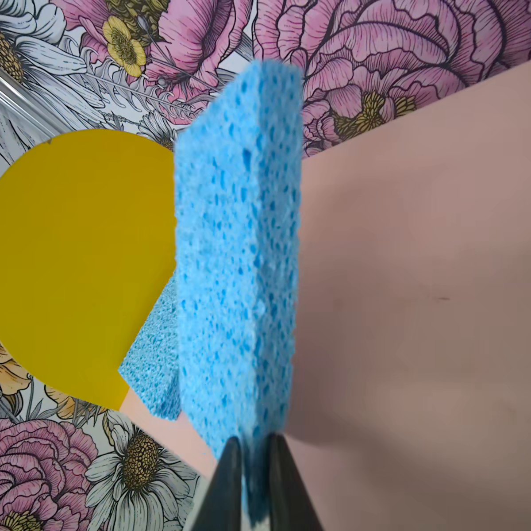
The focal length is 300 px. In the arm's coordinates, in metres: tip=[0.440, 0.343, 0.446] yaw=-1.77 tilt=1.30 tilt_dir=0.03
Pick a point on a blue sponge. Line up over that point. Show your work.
Blue sponge: pixel (237, 151)
Going straight down, the gripper lands at: (299, 469)
Offset right in the picture ≈ 0.039 m (as if seen from straight overhead; perspective puts the point's pixel left of the landing spot)
Offset up in the picture ≈ 0.056 m
Picture right, in the arm's axes = (cos(yaw), sin(yaw)) = (cos(-1.77), sin(-1.77)) = (-0.198, -0.980)
Picture up, in the arm's axes = (-sin(yaw), cos(yaw)) = (0.980, -0.198)
Move = offset right · picture right + offset up · picture up = 0.039 · (-0.198, -0.980) + 0.056 · (0.980, -0.198) = (0.047, -0.049) m
Goal = tip + move = (0.440, 0.343) + (0.047, -0.049) = (0.487, 0.294) m
Distance to move = √(0.047² + (-0.049)²) = 0.068 m
Lined up already (within 0.02 m)? 0.068 ≥ 0.02, so no
